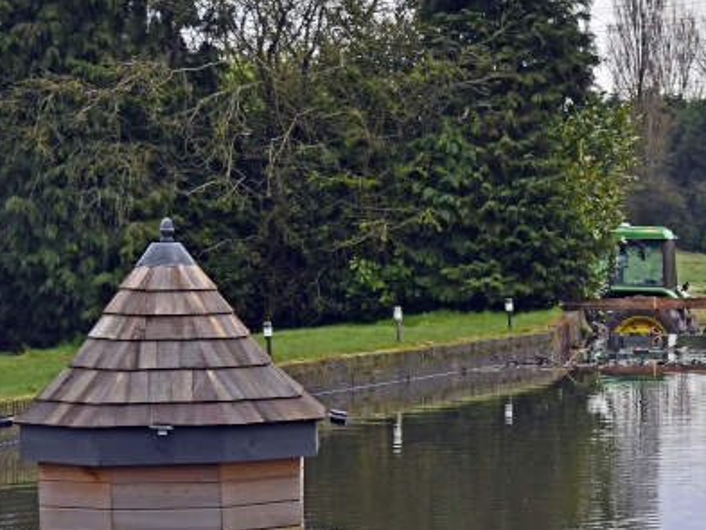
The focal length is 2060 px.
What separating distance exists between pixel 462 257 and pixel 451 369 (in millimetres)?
7572

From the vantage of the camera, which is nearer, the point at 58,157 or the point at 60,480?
the point at 60,480

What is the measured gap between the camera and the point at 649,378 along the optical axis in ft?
119

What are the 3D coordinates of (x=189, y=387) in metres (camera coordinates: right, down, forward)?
(-1.22, 0.92, 15.53)

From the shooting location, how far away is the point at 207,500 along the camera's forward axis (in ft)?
51.6

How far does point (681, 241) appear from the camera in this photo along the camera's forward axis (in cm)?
7014

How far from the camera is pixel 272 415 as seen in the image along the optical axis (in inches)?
612

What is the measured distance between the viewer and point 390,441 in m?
26.4

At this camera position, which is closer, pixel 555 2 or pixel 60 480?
pixel 60 480

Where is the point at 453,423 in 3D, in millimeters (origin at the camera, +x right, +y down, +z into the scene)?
(1392, 2193, 28532)

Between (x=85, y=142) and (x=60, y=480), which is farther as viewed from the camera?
(x=85, y=142)

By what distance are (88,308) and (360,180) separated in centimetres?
703

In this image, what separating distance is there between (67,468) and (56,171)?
23032mm

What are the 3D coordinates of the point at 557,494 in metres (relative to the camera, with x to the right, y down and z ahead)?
(2.13, 2.40, 21.31)

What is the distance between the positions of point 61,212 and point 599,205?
13.4 meters

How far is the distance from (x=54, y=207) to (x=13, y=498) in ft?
57.6

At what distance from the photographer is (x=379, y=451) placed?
82.9ft

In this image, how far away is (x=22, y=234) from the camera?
38.8 meters

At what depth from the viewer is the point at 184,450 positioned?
15459 millimetres

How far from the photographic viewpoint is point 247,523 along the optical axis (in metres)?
15.8

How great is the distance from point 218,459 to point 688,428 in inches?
519
